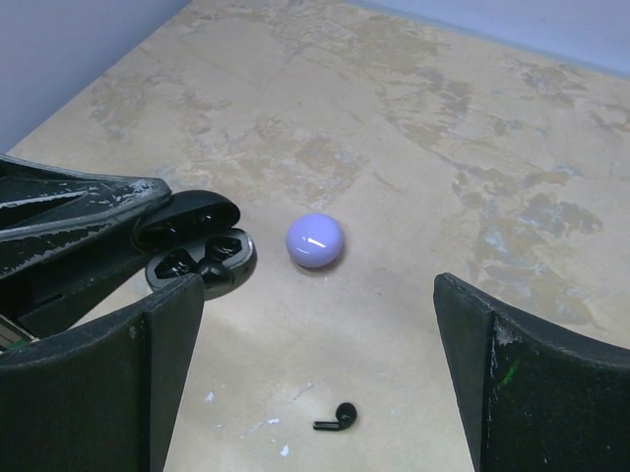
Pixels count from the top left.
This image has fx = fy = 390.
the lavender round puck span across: 4.9 cm
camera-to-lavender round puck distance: 32.7 cm
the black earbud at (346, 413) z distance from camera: 27.1 cm
